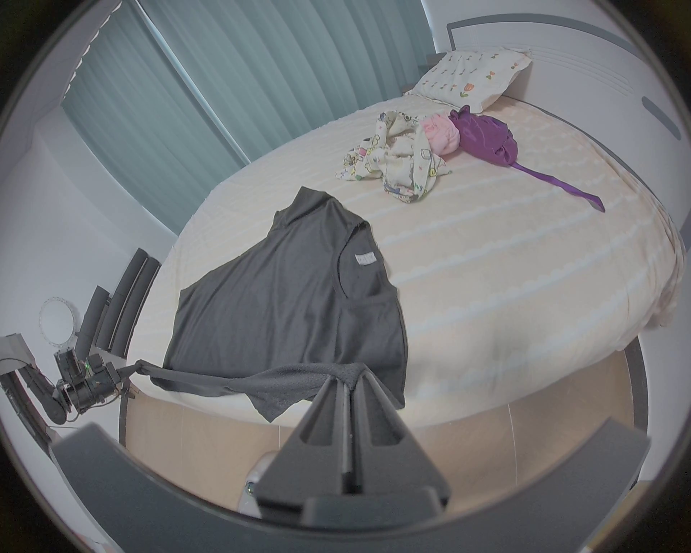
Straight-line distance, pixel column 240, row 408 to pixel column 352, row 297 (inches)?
10.7 in
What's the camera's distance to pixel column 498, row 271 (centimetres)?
21.1 cm
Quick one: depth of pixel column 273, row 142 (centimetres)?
131.3 cm
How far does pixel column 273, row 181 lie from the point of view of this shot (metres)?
0.687 m
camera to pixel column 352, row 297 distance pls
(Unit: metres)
0.268 m
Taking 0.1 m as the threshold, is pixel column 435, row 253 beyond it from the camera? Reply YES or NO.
YES
